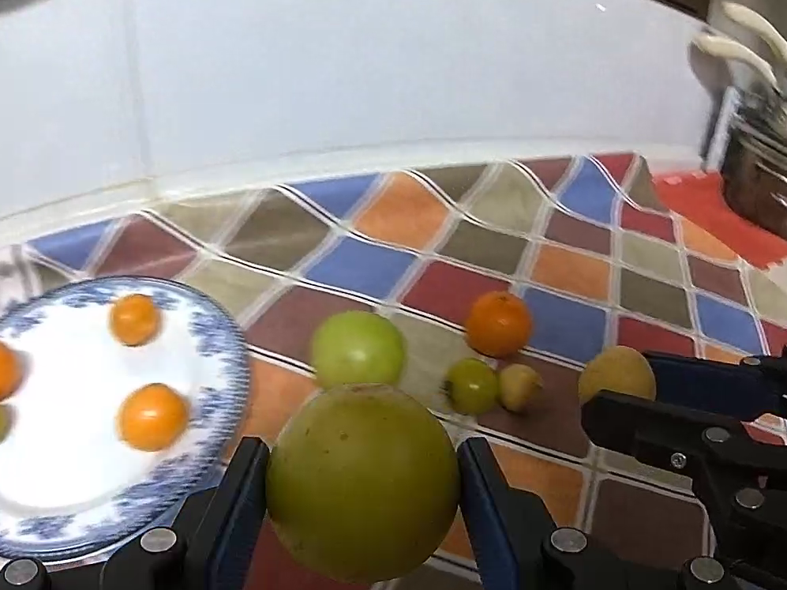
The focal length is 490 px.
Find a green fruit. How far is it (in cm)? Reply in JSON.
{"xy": [361, 471], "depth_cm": 9.6}
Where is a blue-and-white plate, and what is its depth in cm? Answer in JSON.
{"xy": [58, 488], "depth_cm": 20.2}
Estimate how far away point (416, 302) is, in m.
0.33
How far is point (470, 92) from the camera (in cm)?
40.6
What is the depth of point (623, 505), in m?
0.21
